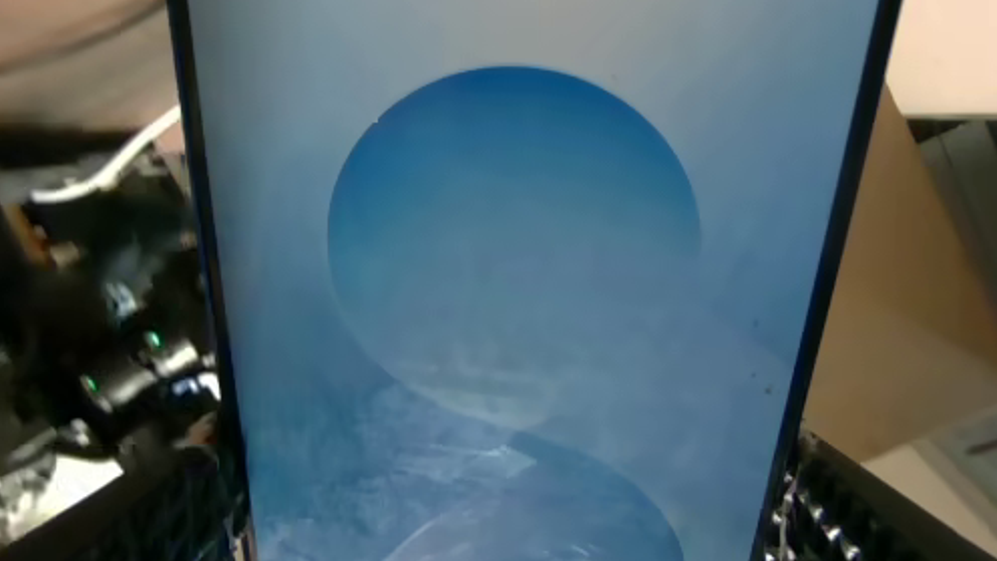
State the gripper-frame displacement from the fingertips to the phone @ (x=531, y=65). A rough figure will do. Right: 0 cm, up: 6 cm, forward: 0 cm.
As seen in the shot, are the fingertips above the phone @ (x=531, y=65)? No.
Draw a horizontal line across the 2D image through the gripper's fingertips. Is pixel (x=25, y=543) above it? No.
